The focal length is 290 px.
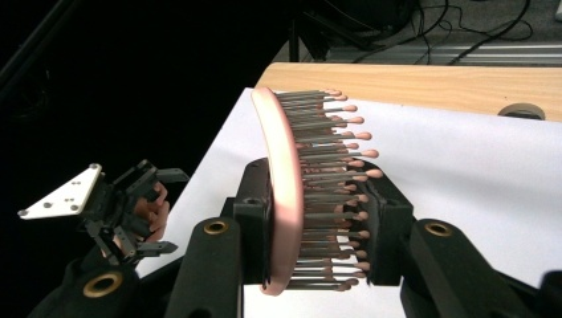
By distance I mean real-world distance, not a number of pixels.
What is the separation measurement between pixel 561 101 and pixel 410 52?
1.29 meters

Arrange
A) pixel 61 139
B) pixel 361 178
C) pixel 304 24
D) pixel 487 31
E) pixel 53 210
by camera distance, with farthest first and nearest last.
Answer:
1. pixel 304 24
2. pixel 487 31
3. pixel 61 139
4. pixel 53 210
5. pixel 361 178

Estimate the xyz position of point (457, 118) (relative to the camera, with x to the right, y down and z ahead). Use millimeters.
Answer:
(248, -56, 401)

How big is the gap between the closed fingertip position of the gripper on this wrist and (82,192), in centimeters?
31.2

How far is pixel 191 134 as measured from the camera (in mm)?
1279

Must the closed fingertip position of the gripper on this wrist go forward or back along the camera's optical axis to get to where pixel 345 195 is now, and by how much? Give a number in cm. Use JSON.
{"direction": "back", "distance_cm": 2.4}

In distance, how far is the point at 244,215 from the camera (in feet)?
0.24

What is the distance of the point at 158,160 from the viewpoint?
1206mm

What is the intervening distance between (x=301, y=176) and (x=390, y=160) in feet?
1.24

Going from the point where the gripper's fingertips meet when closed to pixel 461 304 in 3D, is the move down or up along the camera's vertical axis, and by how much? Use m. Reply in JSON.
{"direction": "down", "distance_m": 0.018}

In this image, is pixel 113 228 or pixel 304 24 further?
pixel 304 24

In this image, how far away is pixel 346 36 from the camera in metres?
1.63

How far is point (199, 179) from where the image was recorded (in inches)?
25.65

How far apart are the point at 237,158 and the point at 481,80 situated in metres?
0.45

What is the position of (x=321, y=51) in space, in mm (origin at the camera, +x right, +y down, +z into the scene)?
(247, -651, 1738)

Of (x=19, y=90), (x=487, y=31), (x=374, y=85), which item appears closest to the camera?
(x=374, y=85)

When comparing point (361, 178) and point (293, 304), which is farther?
point (293, 304)

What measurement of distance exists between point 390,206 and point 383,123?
0.41 metres

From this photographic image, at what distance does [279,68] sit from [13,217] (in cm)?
96.8

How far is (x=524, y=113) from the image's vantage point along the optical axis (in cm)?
36.7

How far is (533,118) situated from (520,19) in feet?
4.26

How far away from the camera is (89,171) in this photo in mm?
335

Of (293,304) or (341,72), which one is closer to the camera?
(293,304)

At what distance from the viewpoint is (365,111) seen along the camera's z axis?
1.607ft

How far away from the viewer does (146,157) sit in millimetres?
1166

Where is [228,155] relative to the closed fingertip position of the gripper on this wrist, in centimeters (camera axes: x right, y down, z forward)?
(-12.3, -1.3, 52.2)

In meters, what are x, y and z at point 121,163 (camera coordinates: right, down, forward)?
(-0.610, 0.019, 1.100)
